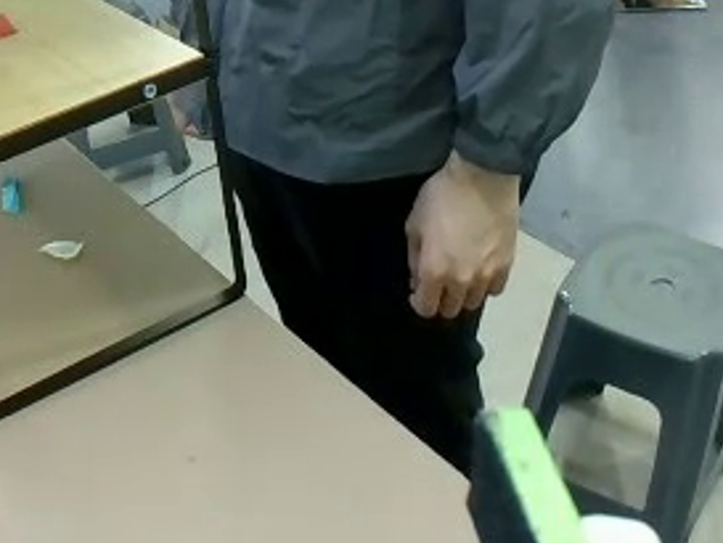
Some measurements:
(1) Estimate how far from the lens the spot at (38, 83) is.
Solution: It's roughly 18.4 in from the lens.
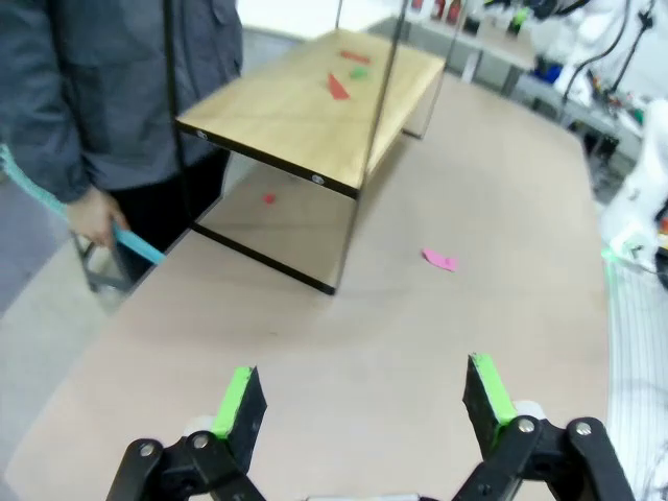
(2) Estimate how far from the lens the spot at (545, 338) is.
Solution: It's roughly 17.3 in from the lens.
